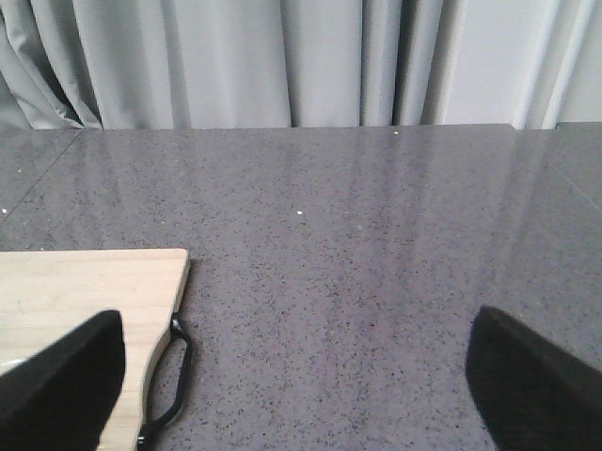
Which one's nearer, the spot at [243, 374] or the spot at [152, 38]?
spot at [243, 374]
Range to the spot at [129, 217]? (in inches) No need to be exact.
20
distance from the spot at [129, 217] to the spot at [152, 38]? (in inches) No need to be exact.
12
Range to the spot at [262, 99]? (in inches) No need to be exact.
28
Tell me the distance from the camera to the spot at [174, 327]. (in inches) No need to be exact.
14
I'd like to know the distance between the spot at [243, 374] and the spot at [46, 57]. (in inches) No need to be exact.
22
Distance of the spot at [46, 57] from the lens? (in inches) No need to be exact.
26
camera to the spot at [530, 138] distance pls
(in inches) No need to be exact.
27
